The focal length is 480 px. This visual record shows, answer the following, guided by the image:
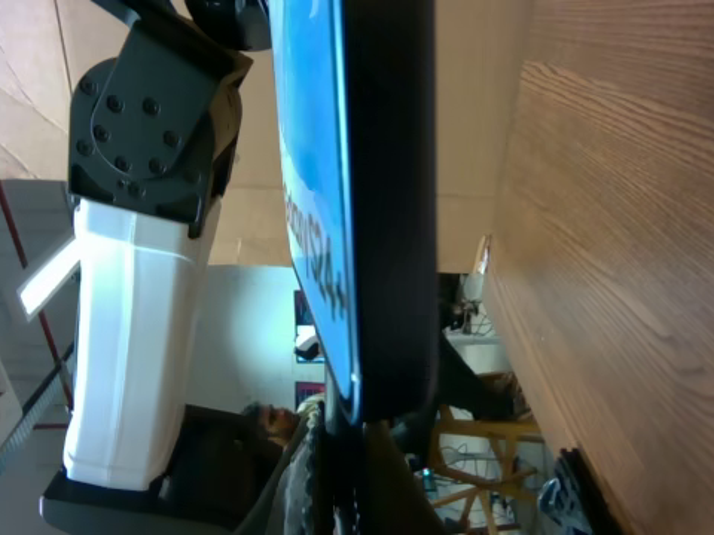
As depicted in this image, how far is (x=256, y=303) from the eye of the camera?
3671 mm

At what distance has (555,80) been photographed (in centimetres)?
59.2

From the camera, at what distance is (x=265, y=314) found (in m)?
3.687

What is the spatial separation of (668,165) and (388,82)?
17.05 inches

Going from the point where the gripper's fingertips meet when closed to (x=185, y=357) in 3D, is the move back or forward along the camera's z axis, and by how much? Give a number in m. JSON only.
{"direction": "forward", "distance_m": 0.173}

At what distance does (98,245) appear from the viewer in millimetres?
219

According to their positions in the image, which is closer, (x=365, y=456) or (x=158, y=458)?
(x=365, y=456)

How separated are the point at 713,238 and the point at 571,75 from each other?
0.289 meters

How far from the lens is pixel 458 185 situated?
0.805m

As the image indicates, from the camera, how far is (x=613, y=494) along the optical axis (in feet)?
1.523

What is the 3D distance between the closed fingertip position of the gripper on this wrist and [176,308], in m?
0.170

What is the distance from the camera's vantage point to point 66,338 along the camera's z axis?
3.897 metres

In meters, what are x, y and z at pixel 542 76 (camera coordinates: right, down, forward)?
(0.245, -0.253, 0.632)

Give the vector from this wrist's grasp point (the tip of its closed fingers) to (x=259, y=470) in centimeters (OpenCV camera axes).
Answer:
(-6.8, 10.6, 24.0)

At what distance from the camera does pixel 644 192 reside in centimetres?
42.0

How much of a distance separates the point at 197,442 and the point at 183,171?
0.670 feet

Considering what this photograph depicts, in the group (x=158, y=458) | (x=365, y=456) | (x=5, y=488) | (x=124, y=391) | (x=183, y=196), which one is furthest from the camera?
(x=5, y=488)

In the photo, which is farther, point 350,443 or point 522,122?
point 522,122

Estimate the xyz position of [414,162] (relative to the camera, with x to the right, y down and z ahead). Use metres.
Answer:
(0.005, -0.010, 0.046)

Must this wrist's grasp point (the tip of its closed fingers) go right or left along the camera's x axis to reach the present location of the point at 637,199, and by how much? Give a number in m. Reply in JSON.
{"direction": "right", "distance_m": 0.252}

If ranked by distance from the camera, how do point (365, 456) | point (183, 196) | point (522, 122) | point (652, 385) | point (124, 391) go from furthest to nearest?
point (522, 122) > point (652, 385) > point (124, 391) > point (183, 196) > point (365, 456)

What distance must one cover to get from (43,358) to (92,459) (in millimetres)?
4184

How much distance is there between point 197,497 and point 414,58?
0.314m

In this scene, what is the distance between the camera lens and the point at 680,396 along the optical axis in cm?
37.5

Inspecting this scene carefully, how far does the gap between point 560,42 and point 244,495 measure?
0.593 m

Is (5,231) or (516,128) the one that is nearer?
(516,128)

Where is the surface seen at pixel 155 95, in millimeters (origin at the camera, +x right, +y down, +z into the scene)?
(-78, -67, 186)
